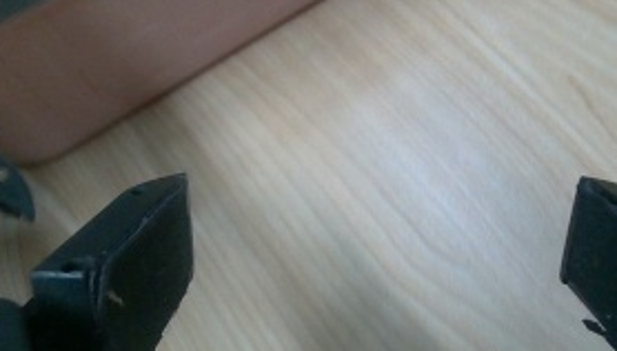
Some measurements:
Q: Distance of the bin wall at pixel x=194, y=25 relative to the spot at x=116, y=12?
A. 36 millimeters B. 14 millimeters C. 9 millimeters D. 23 millimeters
A: A.
Q: For this image, determine the depth of the bin wall at pixel x=194, y=25.
A. 125 millimeters B. 217 millimeters
A: B.
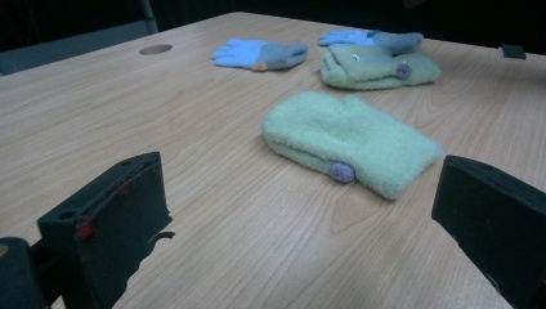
Q: Distance of the plain pale green mitten at pixel x=348, y=142 relative to the spot at x=532, y=242?
A. 471 millimeters B. 244 millimeters C. 127 millimeters
A: C.
Q: For this image, determine the depth of the plain pale green mitten at pixel x=348, y=142.
A. 816 millimeters B. 390 millimeters C. 1709 millimeters D. 186 millimeters
A: D.
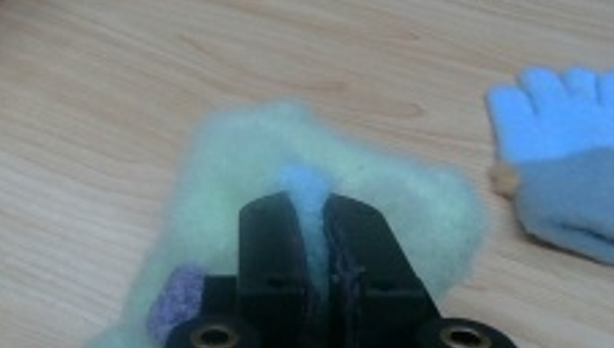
Q: Distance of the spot at x=604, y=118 relative to the spot at x=373, y=308?
A. 156 millimeters B. 476 millimeters C. 272 millimeters
A: C.
Q: For this image, determine the depth of the spot at x=12, y=186.
A. 1018 millimeters B. 249 millimeters C. 2060 millimeters D. 503 millimeters
A: B.
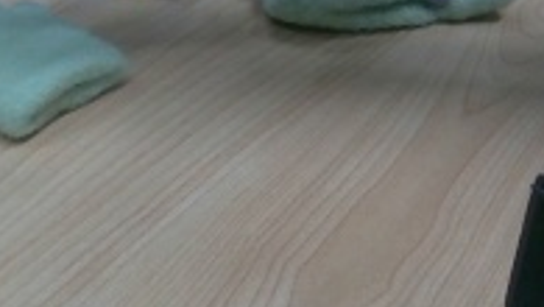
Q: Distance of the spot at x=285, y=57 relative to the spot at x=160, y=174?
A. 63 millimeters B. 96 millimeters
A: B.
Q: For this image, determine the depth of the spot at x=54, y=26.
A. 400 millimeters B. 250 millimeters
A: B.
